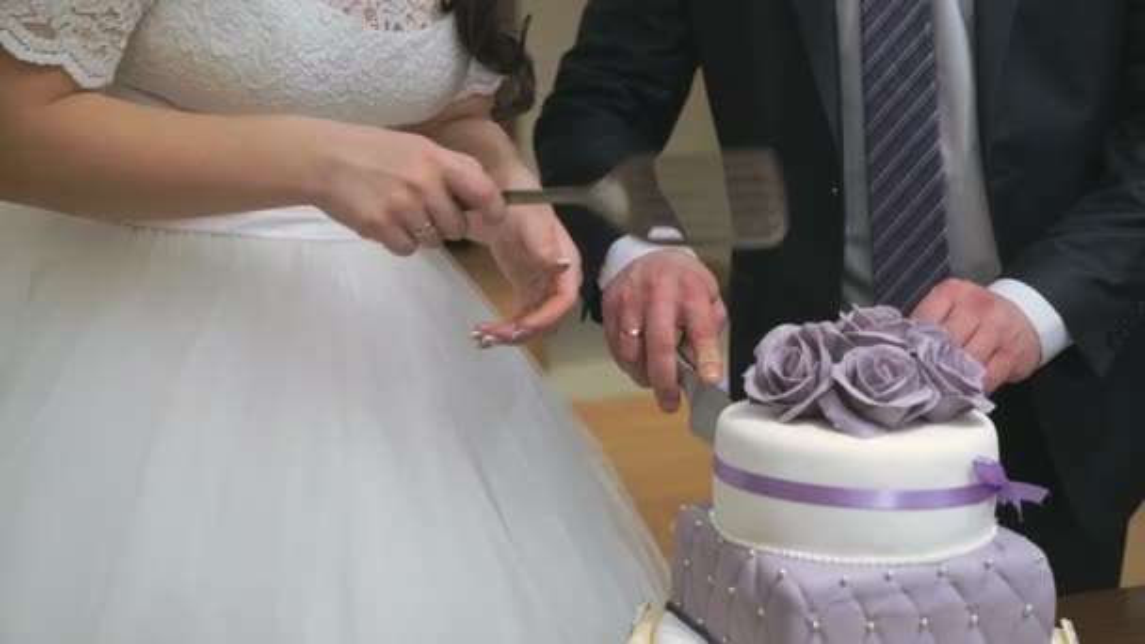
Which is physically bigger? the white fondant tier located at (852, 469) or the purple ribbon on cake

purple ribbon on cake

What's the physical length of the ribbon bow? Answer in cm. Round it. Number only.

4

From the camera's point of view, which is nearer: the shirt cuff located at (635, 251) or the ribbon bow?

ribbon bow

